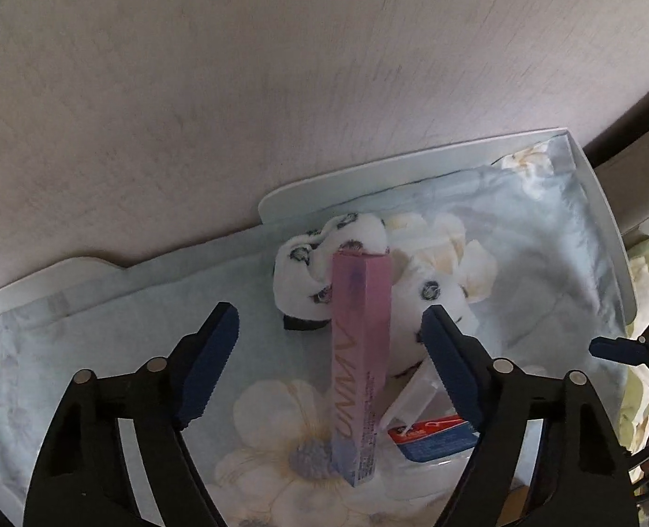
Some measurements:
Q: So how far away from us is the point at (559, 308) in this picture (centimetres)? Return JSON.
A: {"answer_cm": 15.1}
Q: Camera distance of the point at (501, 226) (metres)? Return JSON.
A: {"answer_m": 0.156}
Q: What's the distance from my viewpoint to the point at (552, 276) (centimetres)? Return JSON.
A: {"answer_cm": 15.6}
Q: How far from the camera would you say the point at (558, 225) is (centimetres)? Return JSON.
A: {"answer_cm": 16.0}
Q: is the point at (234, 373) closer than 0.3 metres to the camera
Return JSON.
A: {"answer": true}
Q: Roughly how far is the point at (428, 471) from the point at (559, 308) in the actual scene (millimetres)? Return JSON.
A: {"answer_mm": 139}
